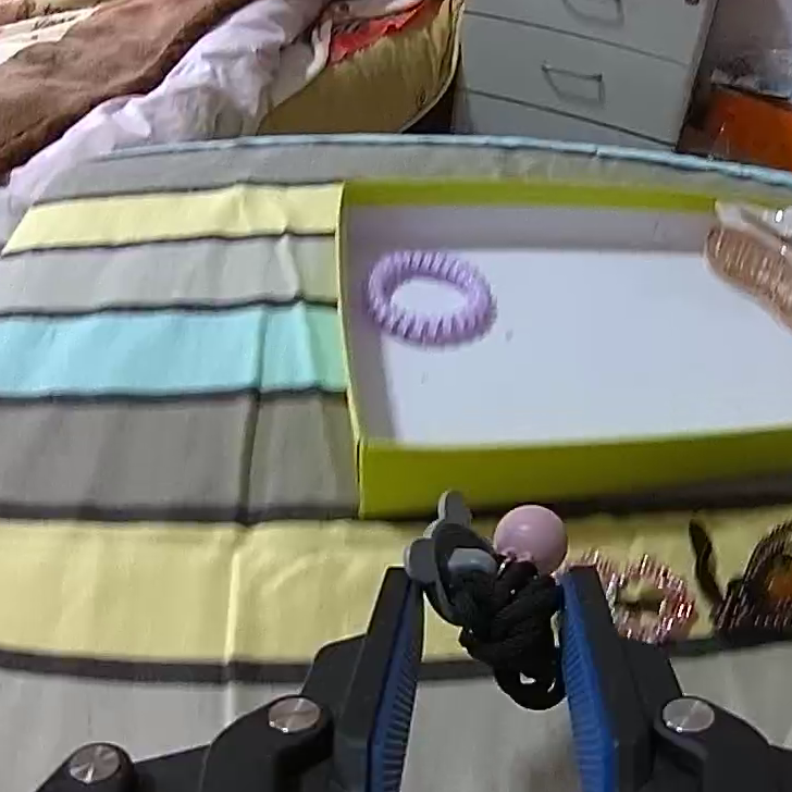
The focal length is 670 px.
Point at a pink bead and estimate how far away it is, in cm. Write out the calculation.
Location: (530, 532)
Edges: (499, 520), (566, 549)
Span in the image = √((566 − 499)² + (549 − 520)²) = 73 px
Real span ≈ 1.5 cm
Distance from the camera = focal length × real span ÷ span in the image = 670 × 1.5 ÷ 73 = 13.8 cm
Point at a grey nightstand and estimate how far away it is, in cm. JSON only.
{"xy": [584, 32], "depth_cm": 90.2}
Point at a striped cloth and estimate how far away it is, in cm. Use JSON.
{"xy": [119, 542], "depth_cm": 18.2}
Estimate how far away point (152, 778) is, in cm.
6.5
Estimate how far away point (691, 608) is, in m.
0.193
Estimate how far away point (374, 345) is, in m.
0.250
